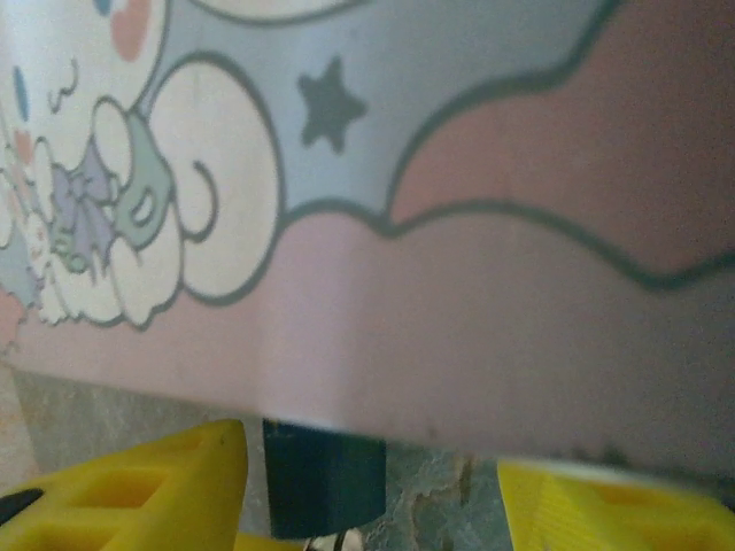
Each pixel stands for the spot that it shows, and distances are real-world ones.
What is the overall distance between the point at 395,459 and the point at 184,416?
0.435 feet

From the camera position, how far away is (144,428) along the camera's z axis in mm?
256

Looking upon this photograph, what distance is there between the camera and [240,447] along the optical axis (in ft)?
0.293

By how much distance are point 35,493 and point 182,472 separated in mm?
19

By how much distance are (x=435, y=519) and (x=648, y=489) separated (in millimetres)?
72

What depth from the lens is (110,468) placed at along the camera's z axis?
7.0 centimetres

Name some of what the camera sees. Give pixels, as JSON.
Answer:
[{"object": "padlock", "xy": [324, 488]}]

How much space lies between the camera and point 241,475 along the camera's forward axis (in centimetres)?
9.1

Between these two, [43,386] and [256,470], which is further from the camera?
[43,386]

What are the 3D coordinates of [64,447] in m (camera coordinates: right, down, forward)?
(-0.261, 0.149, 0.378)

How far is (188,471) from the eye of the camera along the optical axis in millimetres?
69

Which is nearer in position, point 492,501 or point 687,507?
point 687,507

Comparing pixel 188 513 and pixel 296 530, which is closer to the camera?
pixel 188 513

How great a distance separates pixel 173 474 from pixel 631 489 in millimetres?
71

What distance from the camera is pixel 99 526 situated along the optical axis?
0.190 feet

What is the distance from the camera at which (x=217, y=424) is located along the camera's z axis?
0.086 metres

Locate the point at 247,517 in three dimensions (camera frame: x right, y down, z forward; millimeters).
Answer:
(-54, 106, 193)

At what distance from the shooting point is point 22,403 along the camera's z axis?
467 mm
